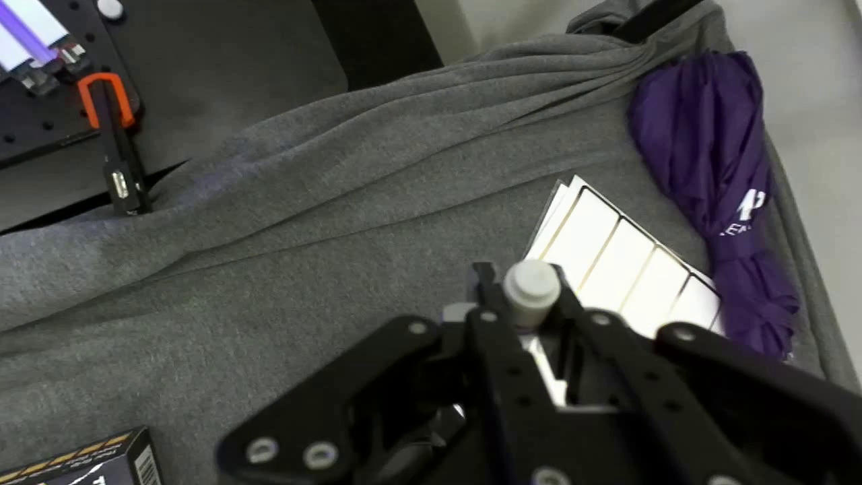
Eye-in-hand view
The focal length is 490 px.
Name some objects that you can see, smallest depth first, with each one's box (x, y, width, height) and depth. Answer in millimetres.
1. purple plastic strip: [0, 0, 57, 65]; 360 mm
2. black perforated board: [0, 0, 141, 168]; 365 mm
3. gray cloth: [0, 1, 858, 483]; 410 mm
4. purple folded umbrella: [629, 53, 170, 305]; 458 mm

